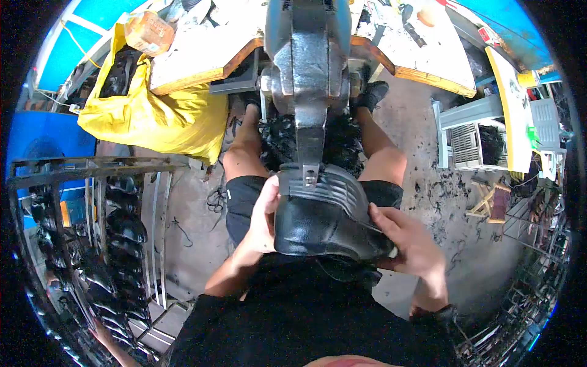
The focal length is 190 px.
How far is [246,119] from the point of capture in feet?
2.474

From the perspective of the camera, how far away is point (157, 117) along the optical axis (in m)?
0.405

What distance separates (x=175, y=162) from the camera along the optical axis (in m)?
1.014

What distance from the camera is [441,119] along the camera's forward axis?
37.78 inches

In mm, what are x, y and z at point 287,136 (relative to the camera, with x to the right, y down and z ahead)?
(-24, -188, 716)

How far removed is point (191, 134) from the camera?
62.2 centimetres

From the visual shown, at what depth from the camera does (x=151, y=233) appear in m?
0.924

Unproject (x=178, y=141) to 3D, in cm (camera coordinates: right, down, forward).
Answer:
(-42.4, -15.7, 57.8)

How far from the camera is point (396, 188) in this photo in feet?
1.697

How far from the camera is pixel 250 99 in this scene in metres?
0.762

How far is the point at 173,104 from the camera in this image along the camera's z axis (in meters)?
0.446
